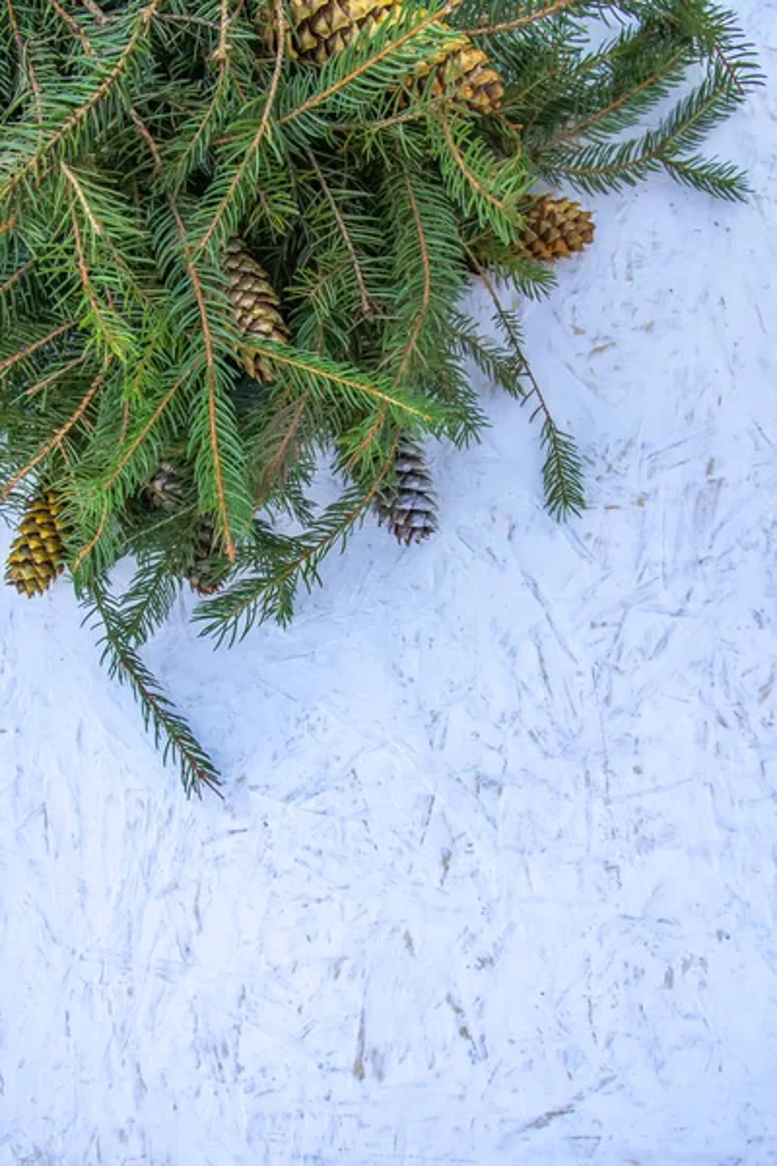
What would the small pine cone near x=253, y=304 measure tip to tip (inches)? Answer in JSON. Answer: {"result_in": 2.9}
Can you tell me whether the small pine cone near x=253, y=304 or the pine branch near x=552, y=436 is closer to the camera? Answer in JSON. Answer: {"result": "small pine cone"}
